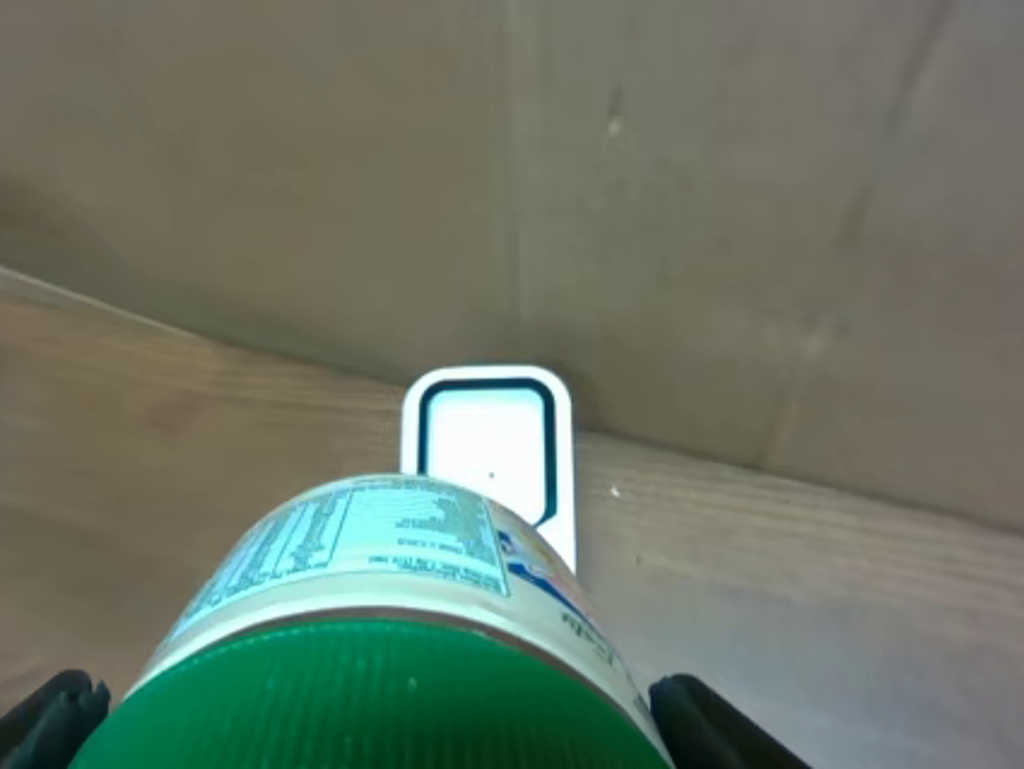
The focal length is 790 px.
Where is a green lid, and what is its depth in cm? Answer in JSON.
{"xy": [343, 743], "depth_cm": 5.9}
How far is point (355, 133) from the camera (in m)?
0.405
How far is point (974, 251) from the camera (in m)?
0.311
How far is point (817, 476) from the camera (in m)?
0.455
